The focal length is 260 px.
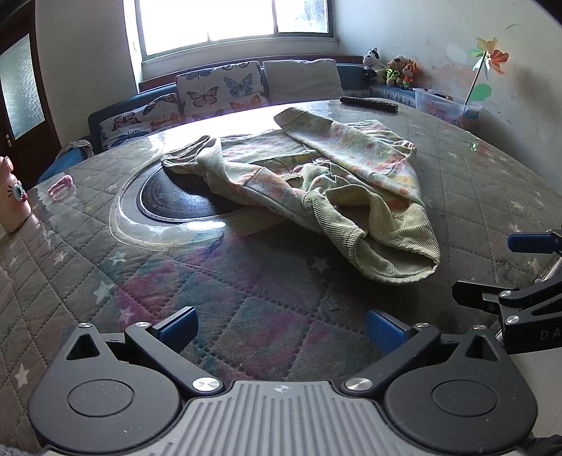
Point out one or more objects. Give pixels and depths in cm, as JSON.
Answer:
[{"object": "crumpled pale green floral garment", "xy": [316, 179], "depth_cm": 26.6}, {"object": "dark round hotplate", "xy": [176, 200], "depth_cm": 30.1}, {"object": "round quilted table", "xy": [246, 316], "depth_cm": 17.4}]

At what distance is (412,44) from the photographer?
1427mm

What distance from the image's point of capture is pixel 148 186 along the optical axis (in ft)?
1.12

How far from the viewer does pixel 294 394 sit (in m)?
0.06

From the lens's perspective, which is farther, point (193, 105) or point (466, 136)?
point (193, 105)

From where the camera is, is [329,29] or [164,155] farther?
[329,29]

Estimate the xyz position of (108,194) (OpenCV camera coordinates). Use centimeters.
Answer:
(-27.3, -7.7, 33.4)

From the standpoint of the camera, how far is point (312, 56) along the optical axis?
80.53 inches

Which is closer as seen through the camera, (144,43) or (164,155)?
(164,155)

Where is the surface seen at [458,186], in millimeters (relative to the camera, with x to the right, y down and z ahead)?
(236, -79, 290)

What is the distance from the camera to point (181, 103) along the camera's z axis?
150.6 cm

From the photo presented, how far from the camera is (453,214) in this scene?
0.24 metres

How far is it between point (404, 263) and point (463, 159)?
338 millimetres

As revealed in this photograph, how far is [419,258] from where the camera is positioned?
6.58 inches

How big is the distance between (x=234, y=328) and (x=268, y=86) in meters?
1.90

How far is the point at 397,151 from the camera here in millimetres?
305

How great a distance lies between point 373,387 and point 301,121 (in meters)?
0.44

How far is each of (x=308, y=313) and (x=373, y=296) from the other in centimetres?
4.9
